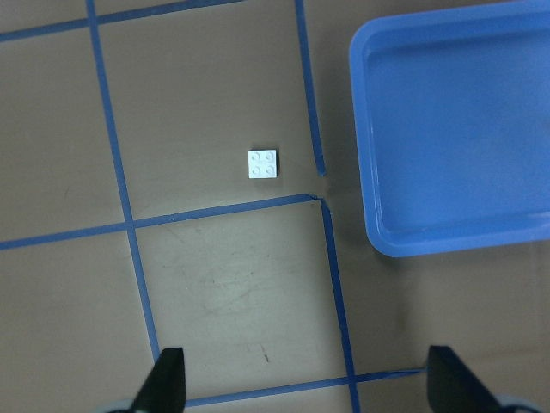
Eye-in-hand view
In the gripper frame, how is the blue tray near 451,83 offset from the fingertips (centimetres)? right 19 centimetres; up 17 centimetres; forward 31 centimetres
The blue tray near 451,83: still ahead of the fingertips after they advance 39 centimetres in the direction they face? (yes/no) no
